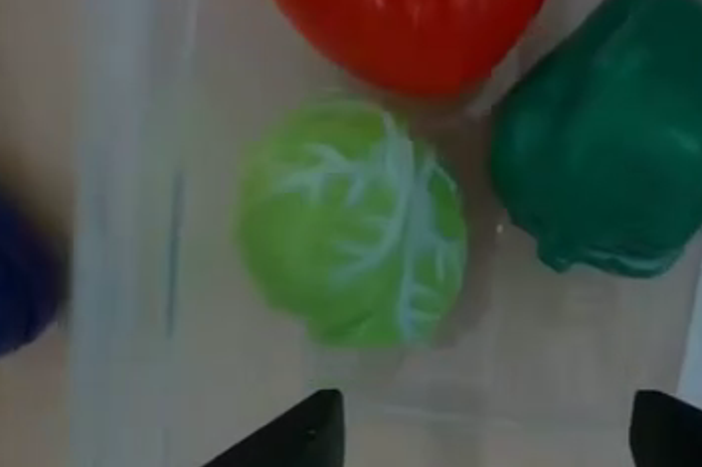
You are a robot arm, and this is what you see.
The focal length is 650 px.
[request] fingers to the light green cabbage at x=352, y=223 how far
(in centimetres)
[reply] 4.2 cm
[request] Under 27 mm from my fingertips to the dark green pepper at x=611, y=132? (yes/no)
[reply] no
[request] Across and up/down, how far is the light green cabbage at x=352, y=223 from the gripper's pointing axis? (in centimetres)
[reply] left by 2.3 cm, up by 3.3 cm
